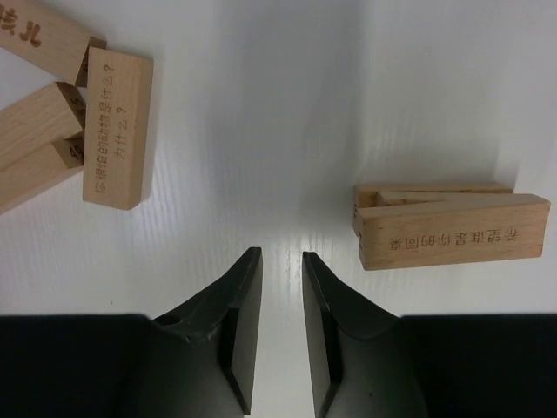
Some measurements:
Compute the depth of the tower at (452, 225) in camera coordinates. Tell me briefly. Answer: It's 14.2 centimetres away.
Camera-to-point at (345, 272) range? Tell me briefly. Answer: Depth: 19.5 centimetres.
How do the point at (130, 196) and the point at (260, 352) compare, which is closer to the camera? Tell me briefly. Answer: The point at (130, 196) sits closer.
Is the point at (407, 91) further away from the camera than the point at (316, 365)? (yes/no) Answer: yes
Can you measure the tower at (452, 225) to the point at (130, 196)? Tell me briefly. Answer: Roughly 15.4 centimetres in a straight line.
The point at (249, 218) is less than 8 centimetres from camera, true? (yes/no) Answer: no
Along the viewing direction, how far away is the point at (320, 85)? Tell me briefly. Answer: Close to 16.7 centimetres.
